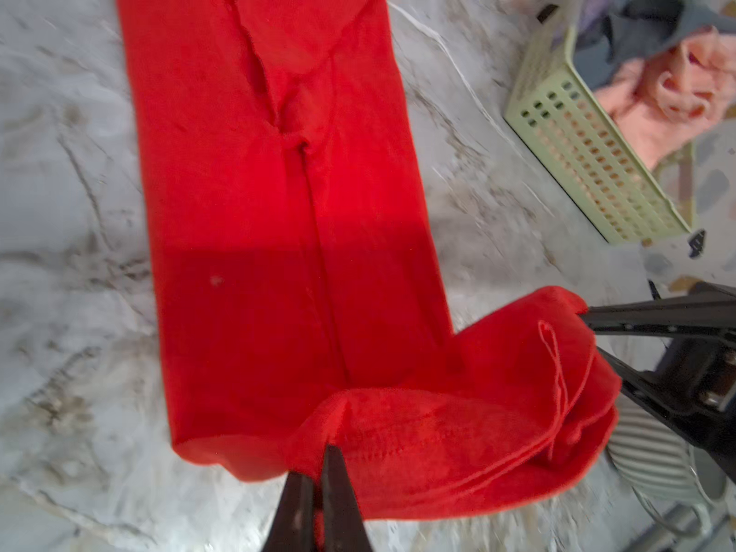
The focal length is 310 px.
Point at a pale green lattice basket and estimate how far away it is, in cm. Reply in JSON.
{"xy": [556, 116], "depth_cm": 37.0}
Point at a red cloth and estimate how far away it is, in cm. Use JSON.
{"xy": [314, 351], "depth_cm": 22.9}
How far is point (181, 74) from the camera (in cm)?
21.8
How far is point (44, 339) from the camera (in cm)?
16.9
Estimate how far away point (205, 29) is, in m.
0.231
